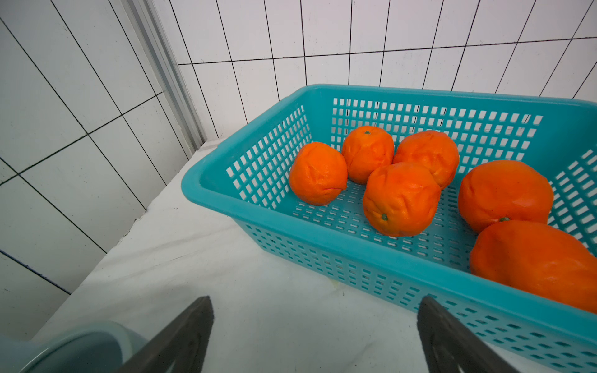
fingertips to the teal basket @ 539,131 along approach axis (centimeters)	16.5
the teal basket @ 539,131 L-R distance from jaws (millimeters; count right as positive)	250
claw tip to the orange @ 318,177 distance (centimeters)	13.6
